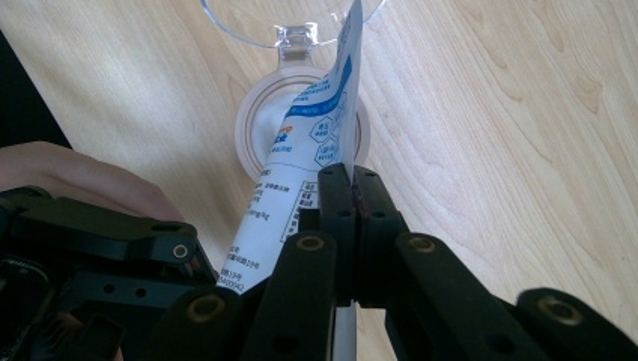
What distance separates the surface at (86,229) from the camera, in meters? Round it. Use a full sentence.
From the lens, the surface at (86,229) is about 0.10 meters away.
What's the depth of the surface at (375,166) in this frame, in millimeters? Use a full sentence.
Relative to the camera, the surface at (375,166) sits at a depth of 287 millimeters.
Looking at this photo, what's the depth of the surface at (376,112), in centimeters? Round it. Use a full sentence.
Measured from the camera, the surface at (376,112) is 29 centimeters away.
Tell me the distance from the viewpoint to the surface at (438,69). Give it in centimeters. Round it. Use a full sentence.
The surface at (438,69) is at a depth of 29 centimeters.
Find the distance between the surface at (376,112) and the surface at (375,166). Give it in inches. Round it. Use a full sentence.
The 3D distance between the surface at (376,112) and the surface at (375,166) comes to 2 inches.
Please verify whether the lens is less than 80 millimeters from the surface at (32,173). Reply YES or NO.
NO
